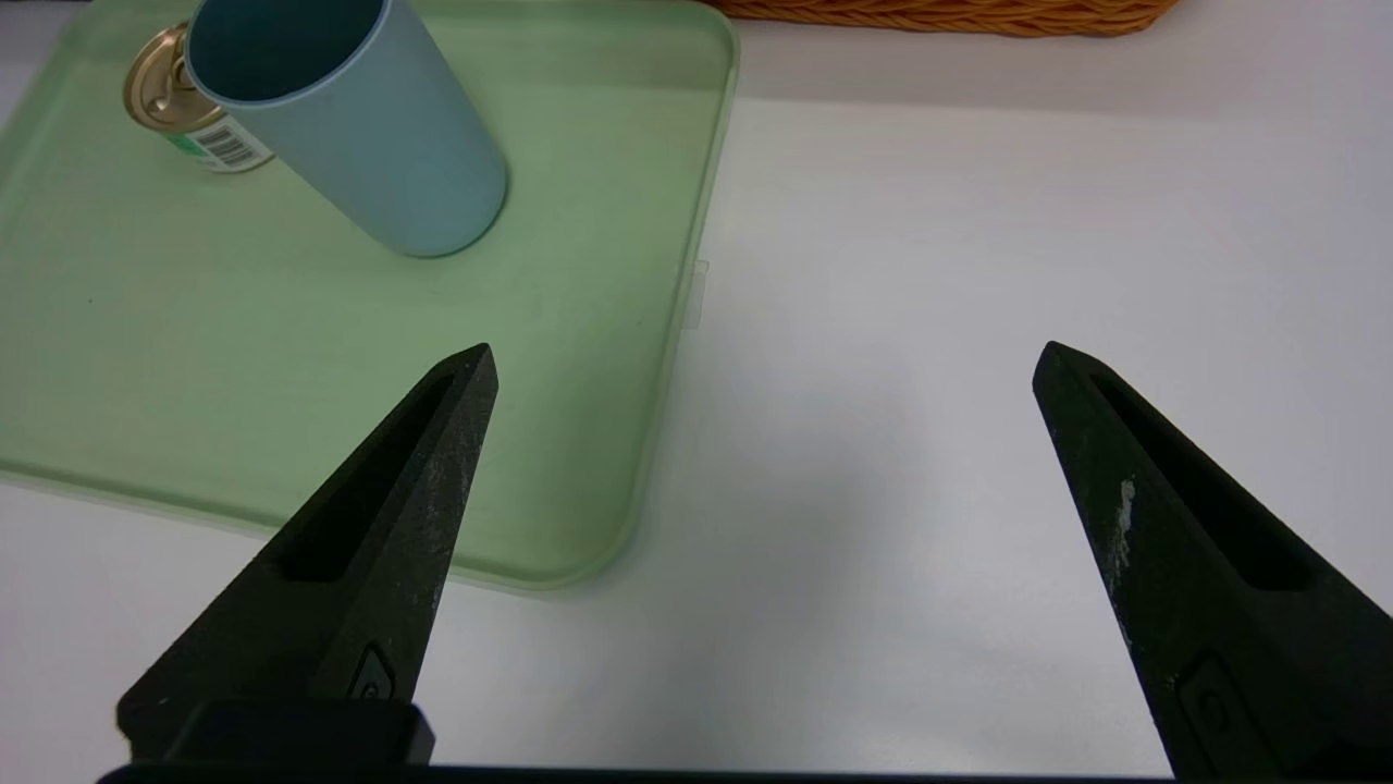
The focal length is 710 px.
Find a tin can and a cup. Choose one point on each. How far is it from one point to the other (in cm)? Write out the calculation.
Tin can: pixel (167, 105), depth ≈ 32.2 cm
Cup: pixel (379, 123), depth ≈ 23.3 cm
Gap in the image plane ≈ 14.6 cm
Depth gap = 32.2 - 23.3 = 8.9 cm
Distance = sqrt(gap in the image plane^2 + depth gap^2) = sqrt(14.6^2 + 8.9^2) = 17.1 cm
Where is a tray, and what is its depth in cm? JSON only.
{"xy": [220, 330], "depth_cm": 31.8}
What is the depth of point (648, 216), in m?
0.302
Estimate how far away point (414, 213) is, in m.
0.276
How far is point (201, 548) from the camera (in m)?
0.285
